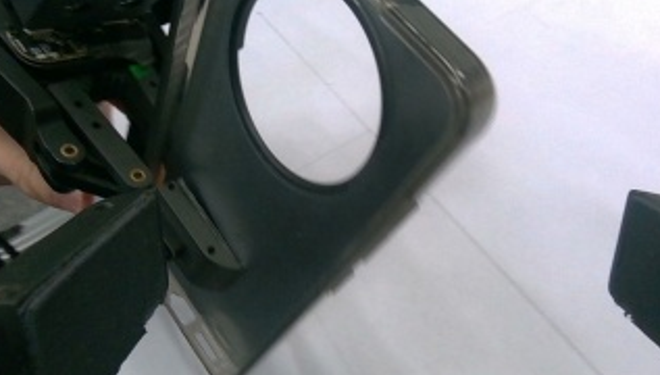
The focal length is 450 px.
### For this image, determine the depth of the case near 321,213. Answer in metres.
0.120 m

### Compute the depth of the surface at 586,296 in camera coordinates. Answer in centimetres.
21.6 cm

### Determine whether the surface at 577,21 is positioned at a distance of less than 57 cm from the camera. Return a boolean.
True

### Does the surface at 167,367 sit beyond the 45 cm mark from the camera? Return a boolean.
False

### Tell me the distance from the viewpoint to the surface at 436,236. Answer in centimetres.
25.2 cm

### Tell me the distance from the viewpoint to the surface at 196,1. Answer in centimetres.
12.3 cm

